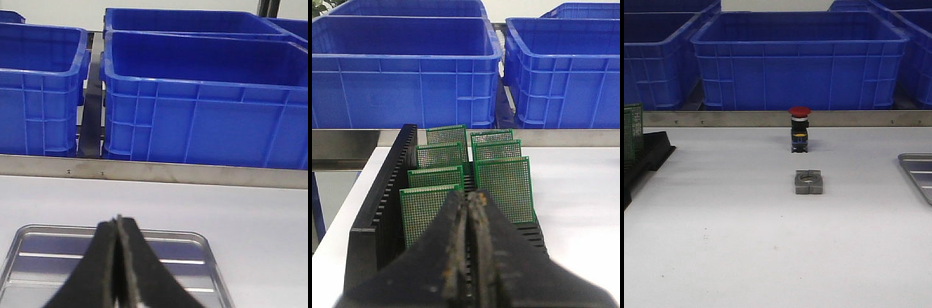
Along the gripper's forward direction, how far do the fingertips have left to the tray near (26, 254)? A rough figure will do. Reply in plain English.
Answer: Looks like 24 cm.
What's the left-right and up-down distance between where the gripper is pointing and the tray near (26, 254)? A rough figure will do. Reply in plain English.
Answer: About 10 cm left and 18 cm down.
